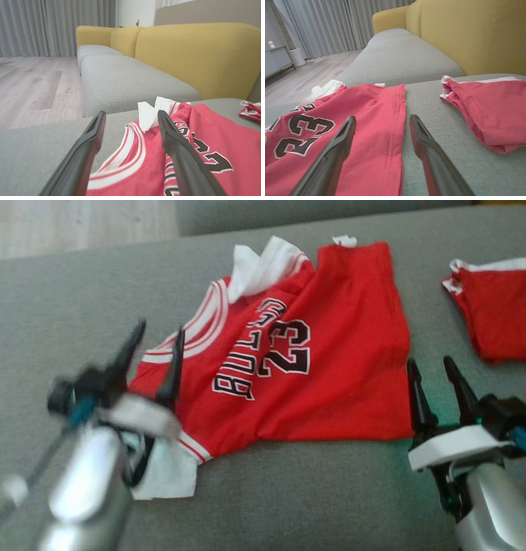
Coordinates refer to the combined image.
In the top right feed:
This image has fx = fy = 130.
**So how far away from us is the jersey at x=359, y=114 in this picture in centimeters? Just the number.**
24.6

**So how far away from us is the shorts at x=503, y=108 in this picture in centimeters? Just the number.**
18.6

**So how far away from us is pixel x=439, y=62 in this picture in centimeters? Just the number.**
59.8

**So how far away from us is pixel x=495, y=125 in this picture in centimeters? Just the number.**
16.4

